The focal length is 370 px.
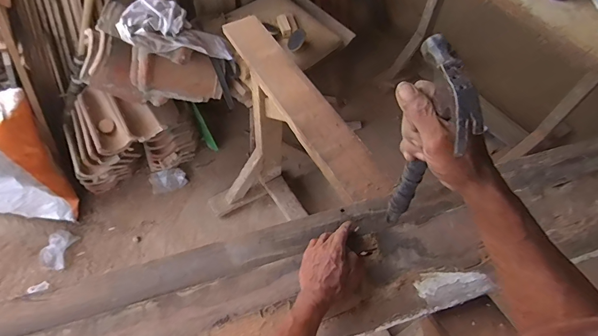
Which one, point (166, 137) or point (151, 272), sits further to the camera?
point (166, 137)

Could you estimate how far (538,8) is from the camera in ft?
3.235

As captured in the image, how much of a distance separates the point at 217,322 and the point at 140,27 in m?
0.957

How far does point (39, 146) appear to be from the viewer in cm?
143.1

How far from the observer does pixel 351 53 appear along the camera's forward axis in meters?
1.977

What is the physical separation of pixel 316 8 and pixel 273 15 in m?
0.221

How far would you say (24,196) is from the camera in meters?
1.425

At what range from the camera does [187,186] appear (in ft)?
5.466

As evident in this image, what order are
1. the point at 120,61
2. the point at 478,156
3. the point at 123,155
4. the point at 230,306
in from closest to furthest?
the point at 478,156
the point at 230,306
the point at 120,61
the point at 123,155

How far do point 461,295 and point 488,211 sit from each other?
0.371 metres

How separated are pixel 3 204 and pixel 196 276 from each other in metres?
1.200

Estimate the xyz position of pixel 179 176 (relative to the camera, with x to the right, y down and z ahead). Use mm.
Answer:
(-545, 40, 1675)

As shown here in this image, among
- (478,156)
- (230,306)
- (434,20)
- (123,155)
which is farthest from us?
(434,20)

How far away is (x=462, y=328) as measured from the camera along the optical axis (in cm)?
68.1

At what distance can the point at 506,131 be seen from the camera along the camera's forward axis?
1.663 meters

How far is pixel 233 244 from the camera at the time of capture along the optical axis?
72.1cm

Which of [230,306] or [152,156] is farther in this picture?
[152,156]

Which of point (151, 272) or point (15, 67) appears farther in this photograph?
point (15, 67)

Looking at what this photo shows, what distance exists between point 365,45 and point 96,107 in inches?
51.82

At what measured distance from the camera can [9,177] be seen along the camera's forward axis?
1326mm

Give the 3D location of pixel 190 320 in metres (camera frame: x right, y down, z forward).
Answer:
(-0.188, 0.263, 0.632)

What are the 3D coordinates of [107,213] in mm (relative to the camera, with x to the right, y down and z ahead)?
(-849, 200, 1625)

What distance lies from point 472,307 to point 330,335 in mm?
277
